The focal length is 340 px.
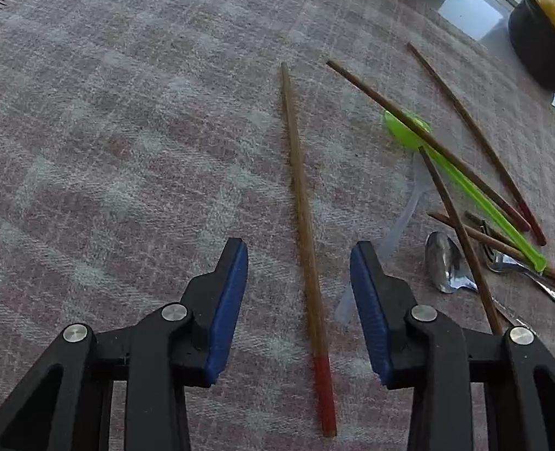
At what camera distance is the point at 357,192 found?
0.634 ft

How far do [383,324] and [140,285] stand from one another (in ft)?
0.38

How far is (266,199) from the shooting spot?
17.7 cm

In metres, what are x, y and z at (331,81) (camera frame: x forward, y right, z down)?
(0.208, 0.036, -0.096)

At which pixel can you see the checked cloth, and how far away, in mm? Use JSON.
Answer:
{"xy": [87, 103], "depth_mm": 157}

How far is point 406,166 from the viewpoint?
20.9cm

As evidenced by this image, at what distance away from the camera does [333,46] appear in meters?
0.22

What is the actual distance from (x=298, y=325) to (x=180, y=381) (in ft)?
0.33

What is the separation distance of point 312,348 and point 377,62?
0.20 meters

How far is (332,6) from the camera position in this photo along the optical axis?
0.23 meters

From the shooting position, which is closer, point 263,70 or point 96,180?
point 96,180

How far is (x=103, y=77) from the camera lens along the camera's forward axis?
163mm

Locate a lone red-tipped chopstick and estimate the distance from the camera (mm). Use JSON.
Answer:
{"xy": [305, 234], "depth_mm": 176}

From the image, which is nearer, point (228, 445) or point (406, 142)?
point (228, 445)

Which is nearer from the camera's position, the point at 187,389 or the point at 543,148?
the point at 187,389

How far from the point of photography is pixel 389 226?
0.19m

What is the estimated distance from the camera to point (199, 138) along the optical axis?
6.79 inches

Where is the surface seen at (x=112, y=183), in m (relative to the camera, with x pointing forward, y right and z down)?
(0.153, -0.082, -0.018)

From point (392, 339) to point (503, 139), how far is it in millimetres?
276
